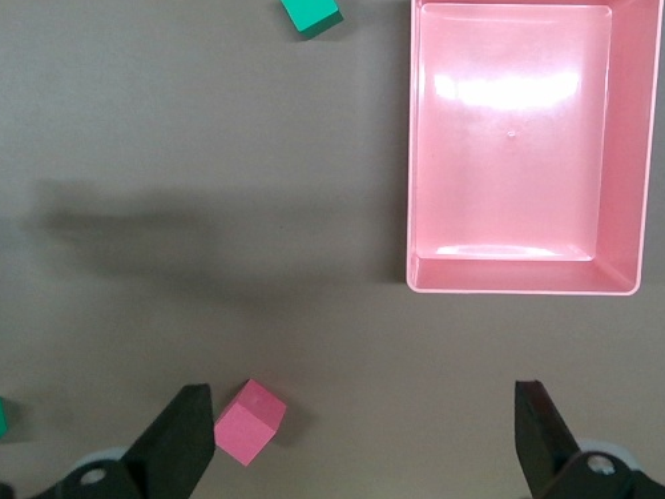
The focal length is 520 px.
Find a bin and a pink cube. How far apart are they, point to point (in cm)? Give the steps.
Bin: at (641, 135), depth: about 52.0 cm
Pink cube: at (250, 421), depth: about 60.3 cm
Offset in the image plane: about 53.2 cm
Depth offset = 60.3 - 52.0 = 8.3 cm
Distance = sqrt(offset in the image plane^2 + depth offset^2) = sqrt(53.2^2 + 8.3^2) = 53.8 cm
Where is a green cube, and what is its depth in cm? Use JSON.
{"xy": [311, 1], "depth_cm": 54.1}
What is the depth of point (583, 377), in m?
0.65
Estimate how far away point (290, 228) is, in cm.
62.9
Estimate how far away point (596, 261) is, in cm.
61.7
